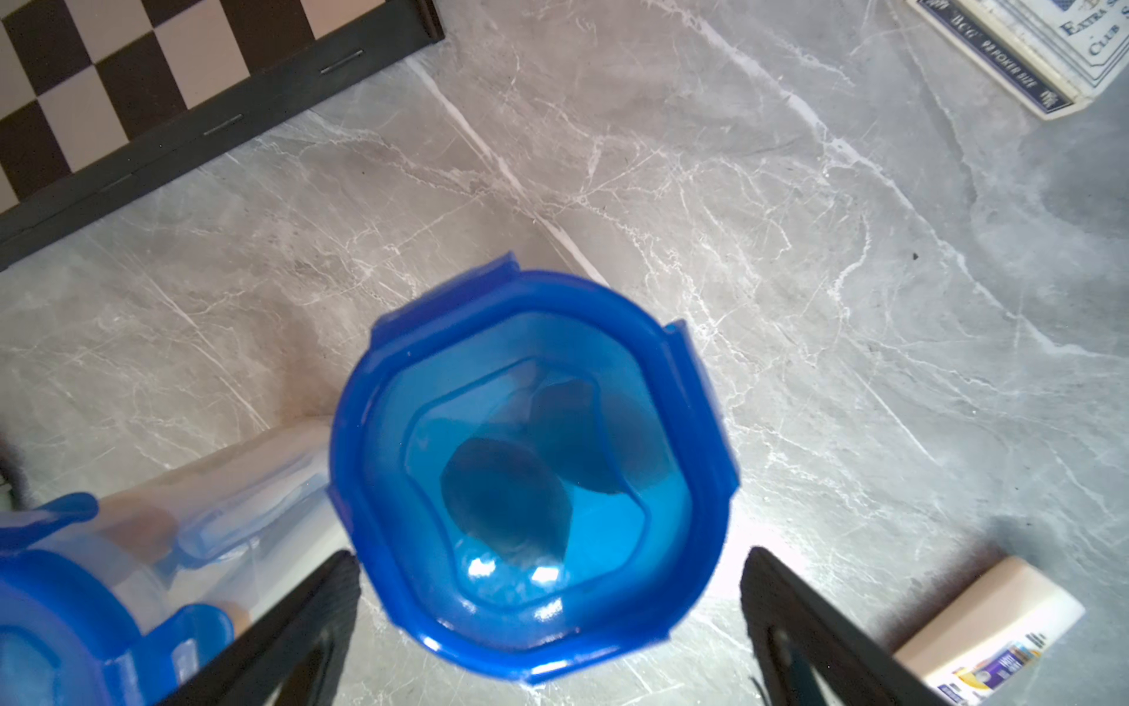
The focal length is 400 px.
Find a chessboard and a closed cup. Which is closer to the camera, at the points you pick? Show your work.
Chessboard: at (122, 92), depth: about 18.9 cm
Closed cup: at (532, 476), depth: about 8.4 cm
Comparison: 8.4 < 18.9
Closer: closed cup
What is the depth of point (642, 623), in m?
0.085
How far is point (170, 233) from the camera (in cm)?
23.5
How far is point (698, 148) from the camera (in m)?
0.206
